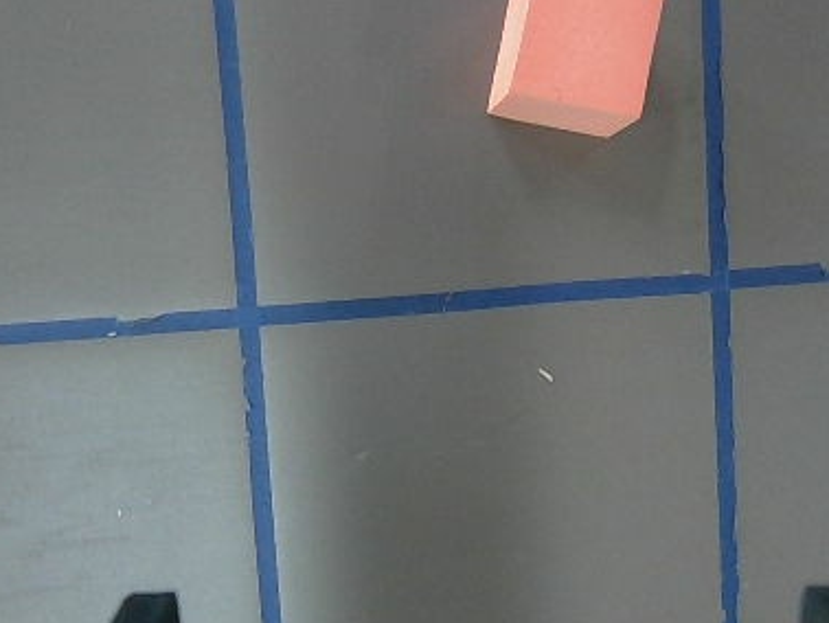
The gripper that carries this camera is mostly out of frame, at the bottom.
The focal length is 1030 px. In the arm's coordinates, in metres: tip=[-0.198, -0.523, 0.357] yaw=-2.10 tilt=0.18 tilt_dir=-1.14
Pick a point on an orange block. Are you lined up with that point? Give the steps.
Orange block: pixel (580, 23)
Going straight down, the gripper lands at: (380, 395)
Offset right in the picture ≈ 0.086 m
Offset up in the picture ≈ 0.167 m
Picture right, in the arm's axes = (cos(yaw), sin(yaw)) = (cos(-2.10), sin(-2.10)) = (-0.505, -0.863)
Picture up, in the arm's axes = (-sin(yaw), cos(yaw)) = (0.863, -0.505)
Move = offset right · picture right + offset up · picture up = 0.086 · (-0.505, -0.863) + 0.167 · (0.863, -0.505) = (0.101, -0.159) m
Goal = tip + move = (-0.198, -0.523) + (0.101, -0.159) = (-0.097, -0.682) m
Length of the move = √(0.101² + (-0.159)²) = 0.188 m
Lined up (within 0.02 m)? 0.188 ≥ 0.02, so no
